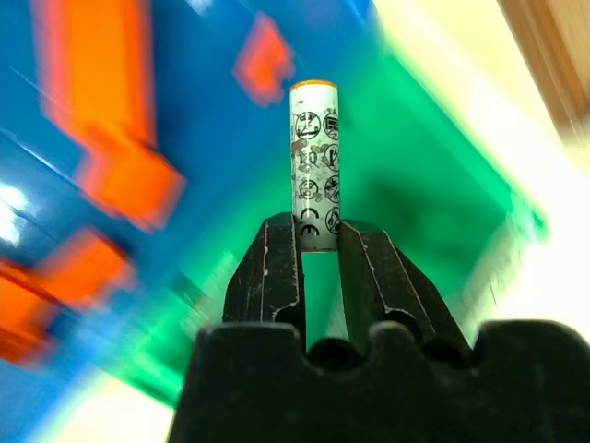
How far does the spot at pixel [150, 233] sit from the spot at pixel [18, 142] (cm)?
7 cm.
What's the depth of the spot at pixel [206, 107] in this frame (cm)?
17 cm.
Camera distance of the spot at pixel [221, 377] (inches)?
2 in.
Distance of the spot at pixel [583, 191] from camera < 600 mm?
Yes.
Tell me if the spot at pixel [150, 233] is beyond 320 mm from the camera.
No.
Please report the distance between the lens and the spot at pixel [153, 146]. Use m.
0.17 m.
